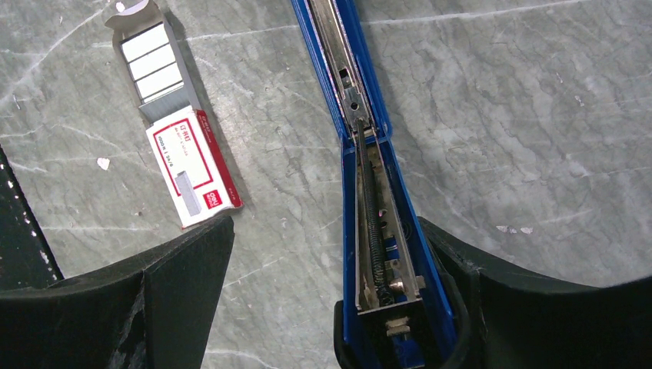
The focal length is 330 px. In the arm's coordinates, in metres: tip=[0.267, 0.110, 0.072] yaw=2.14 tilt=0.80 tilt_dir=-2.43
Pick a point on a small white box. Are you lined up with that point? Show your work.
Small white box: pixel (192, 164)
Where the gripper would land if lowered straight down: (338, 203)
Offset right in the image ≈ -0.089 m
Offset up in the image ≈ 0.026 m
Image right, in the arm's axes = (cos(yaw), sin(yaw)) = (cos(2.14), sin(2.14)) = (-0.539, 0.842)
Image up, in the arm's axes = (-sin(yaw), cos(yaw)) = (-0.842, -0.539)
Move = offset right × image right + offset up × image up = -0.089 × (-0.539, 0.842) + 0.026 × (-0.842, -0.539) = (0.026, -0.089) m
Goal = tip + move = (0.267, 0.110) + (0.026, -0.089) = (0.293, 0.021) m
Distance to move = √(0.026² + (-0.089)²) = 0.093 m
Lined up (within 0.02 m)? 0.093 ≥ 0.02, so no
